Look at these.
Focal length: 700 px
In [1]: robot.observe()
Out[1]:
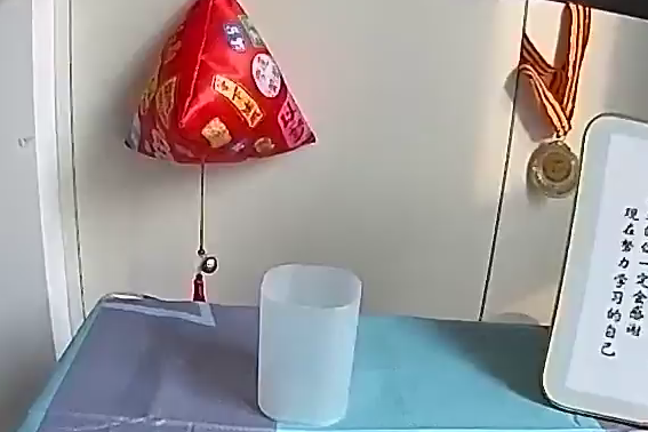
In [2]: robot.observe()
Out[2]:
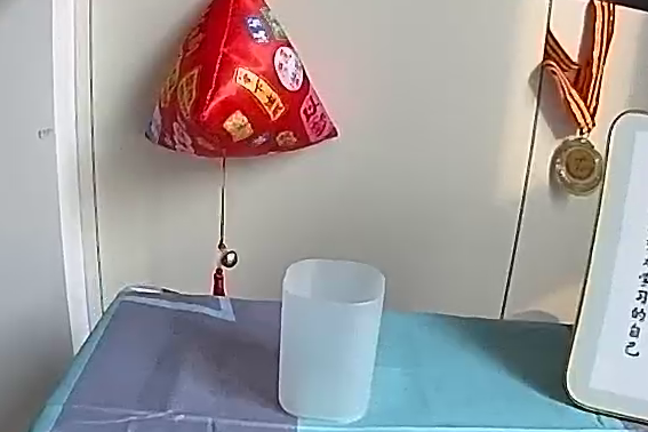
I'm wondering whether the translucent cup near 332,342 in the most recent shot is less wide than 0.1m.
yes

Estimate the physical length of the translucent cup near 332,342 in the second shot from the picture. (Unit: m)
0.116

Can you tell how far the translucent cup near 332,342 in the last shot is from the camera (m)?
0.460

